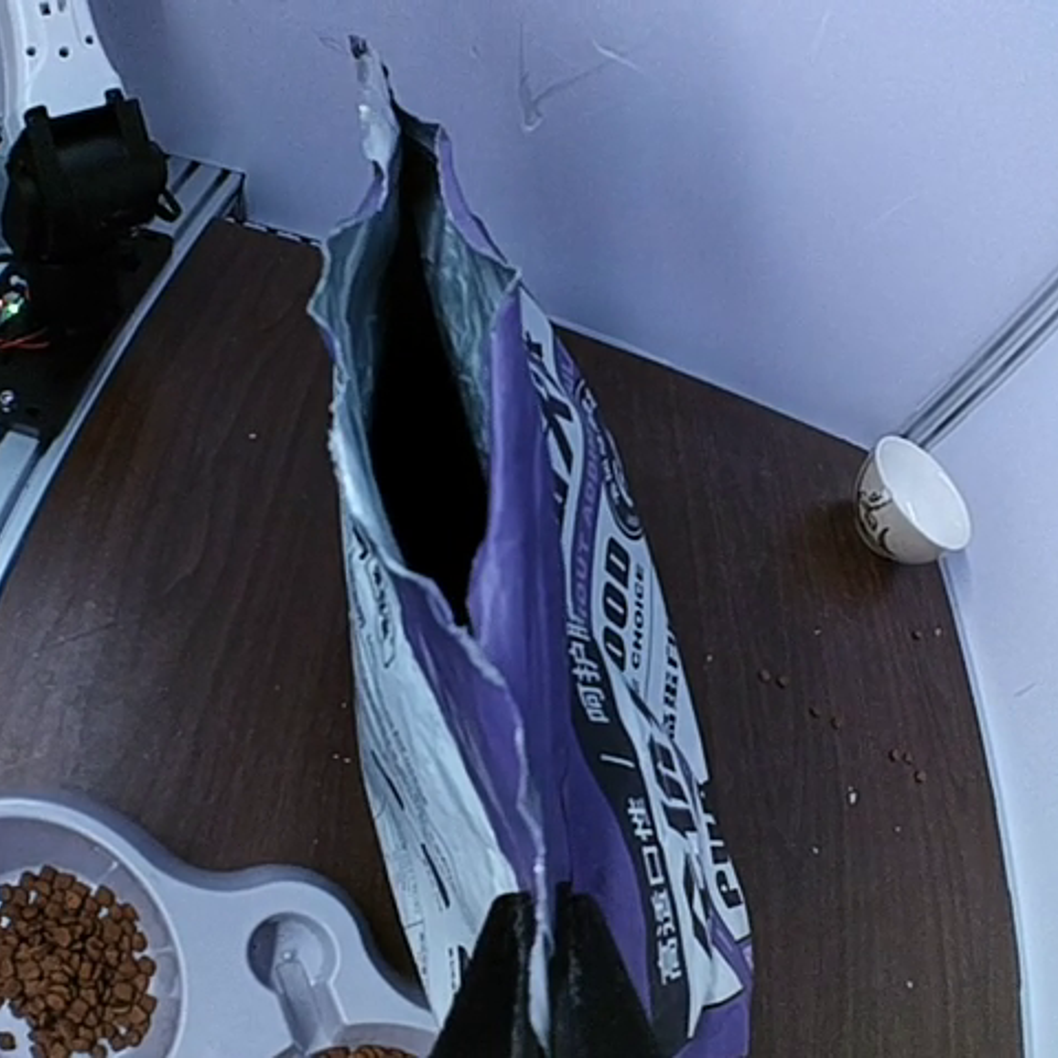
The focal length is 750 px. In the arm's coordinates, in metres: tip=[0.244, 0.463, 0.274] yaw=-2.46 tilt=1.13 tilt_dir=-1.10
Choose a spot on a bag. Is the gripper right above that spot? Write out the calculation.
Bag: at (534, 765)
Going straight down, the gripper lands at: (321, 979)
Gap right in the picture ~ -0.011 m (measured in the arm's xy plane; from this camera angle, the point appears right of the landing spot)
Gap up in the picture ~ 0.015 m
Picture right, in the arm's axes = (cos(yaw), sin(yaw)) = (cos(-2.46), sin(-2.46)) = (-0.777, -0.630)
Picture up, in the arm's axes = (-sin(yaw), cos(yaw)) = (0.630, -0.777)
Move = gap right * picture right + gap up * picture up = -0.011 * (-0.777, -0.630) + 0.015 * (0.630, -0.777) = (0.018, -0.005) m
Target = tip + move = (0.244, 0.463) + (0.018, -0.005) = (0.262, 0.458) m
Length of the move = sqrt(0.018**2 + (-0.005)**2) = 0.019 m
Lined up (within 0.02 m)? 0.019 < 0.02, so yes
